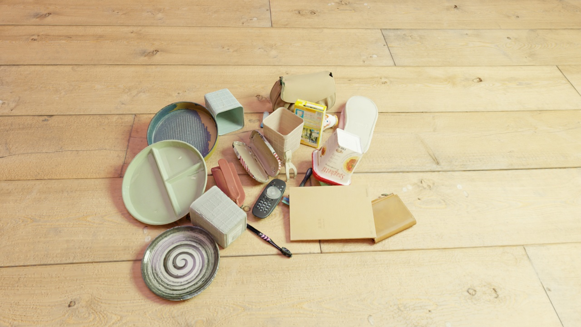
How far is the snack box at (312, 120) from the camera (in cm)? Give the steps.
Edges: (310, 101), (310, 146)
Physical span parallel to the image plane ≈ 12.9 cm
Apparent span = 146 − 101 = 45 px
Focal length ≈ 420 px
Distance from the camera = focal length × physical span / apparent span = 420 × 12.9 / 45 = 120.4 cm
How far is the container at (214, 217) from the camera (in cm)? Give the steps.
Edges: (196, 199), (238, 237)
Physical span parallel to the image plane ≈ 13.7 cm
Apparent span = √((238 − 196)² + (237 − 199)²) = 57 px
Distance from the camera = focal length × physical span / apparent span = 420 × 13.7 / 57 = 100.9 cm
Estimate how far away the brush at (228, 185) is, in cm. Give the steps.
Edges: (220, 159), (240, 206)
Physical span parallel to the image plane ≈ 13.5 cm
Apparent span = √((240 − 220)² + (206 − 159)²) = 51 px
Distance from the camera = focal length × physical span / apparent span = 420 × 13.5 / 51 = 111.2 cm
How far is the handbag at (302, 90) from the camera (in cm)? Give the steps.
Edges: (269, 92), (335, 90)
Physical span parallel to the image plane ≈ 20.2 cm
Apparent span = √((335 − 269)² + (92 − 90)²) = 66 px
Distance from the camera = focal length × physical span / apparent span = 420 × 20.2 / 66 = 128.5 cm
